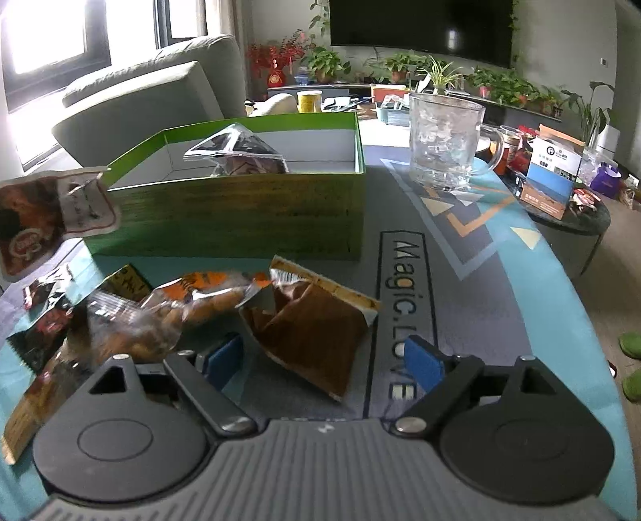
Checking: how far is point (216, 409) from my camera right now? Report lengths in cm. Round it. 6 centimetres
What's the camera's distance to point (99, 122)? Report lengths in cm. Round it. 55 centimetres
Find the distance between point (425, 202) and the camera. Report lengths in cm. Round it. 29 centimetres
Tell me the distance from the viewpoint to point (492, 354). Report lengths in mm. 151 millimetres
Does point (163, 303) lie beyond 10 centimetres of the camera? yes
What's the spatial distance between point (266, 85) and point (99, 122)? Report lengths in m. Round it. 2.07 metres
